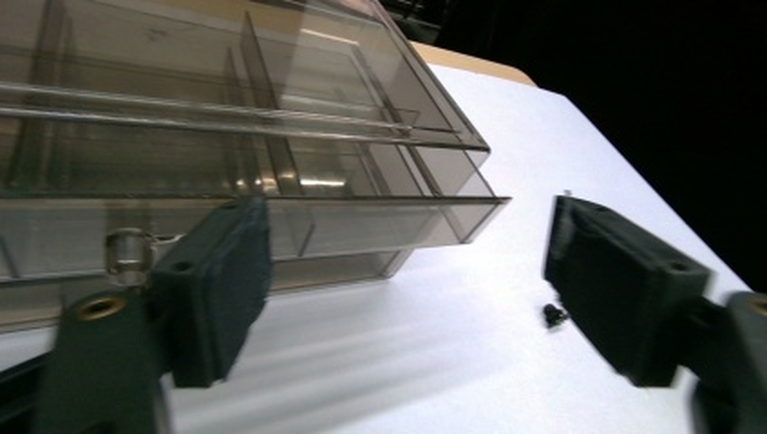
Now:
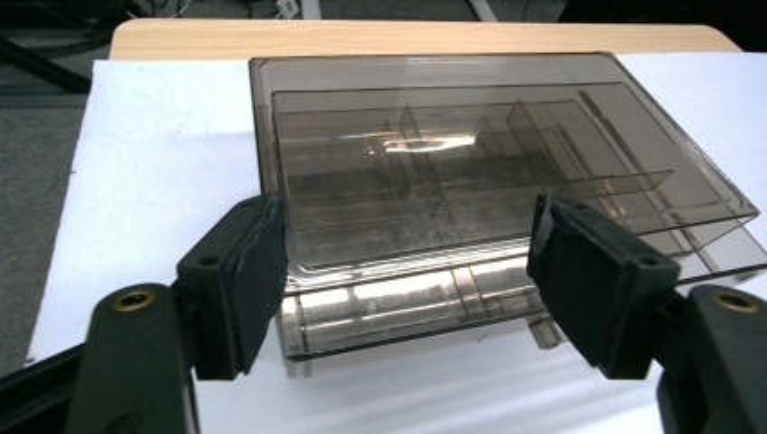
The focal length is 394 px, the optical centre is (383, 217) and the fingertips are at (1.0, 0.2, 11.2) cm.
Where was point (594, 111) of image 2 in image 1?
[364, 65]
